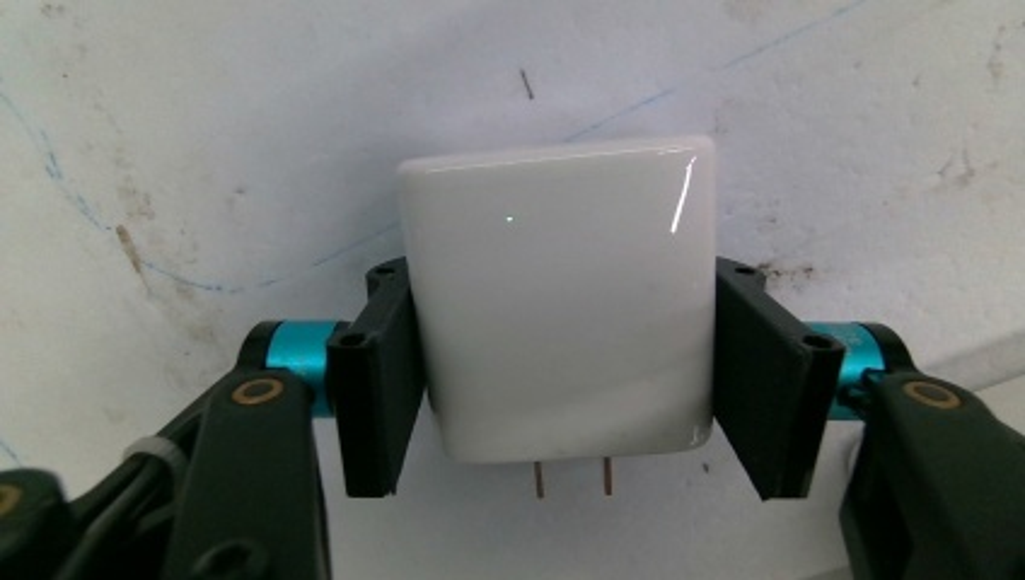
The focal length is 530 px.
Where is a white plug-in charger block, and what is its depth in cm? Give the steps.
Pixel: (559, 235)
Edges: (555, 147), (573, 456)
Apparent size = √((573 - 555)² + (456 - 147)²) = 310 px
Real size ≈ 4.5 cm
Depth = focal length × real size / apparent size = 530 × 4.5 / 310 = 7.7 cm
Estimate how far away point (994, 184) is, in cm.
9.7
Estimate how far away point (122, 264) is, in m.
0.107
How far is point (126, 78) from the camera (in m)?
0.097
